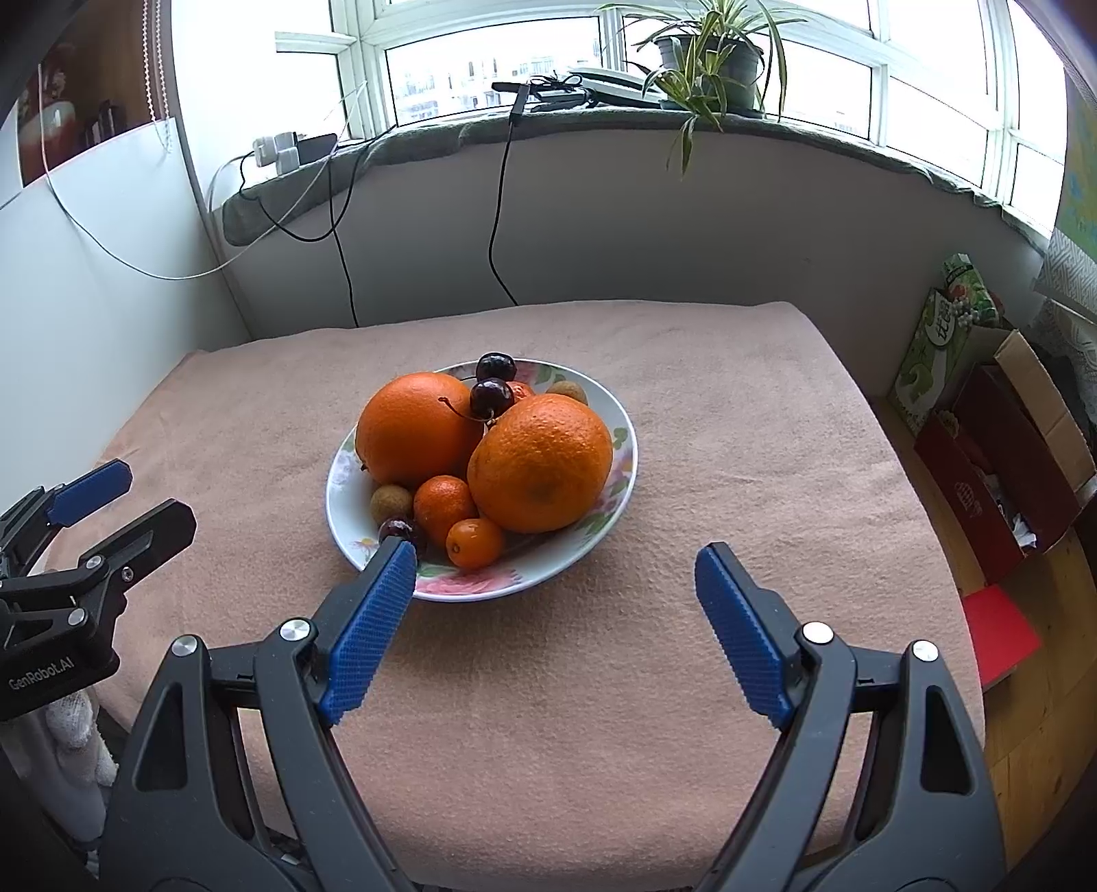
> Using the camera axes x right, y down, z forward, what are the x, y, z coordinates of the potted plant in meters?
0.138, -0.338, 0.288
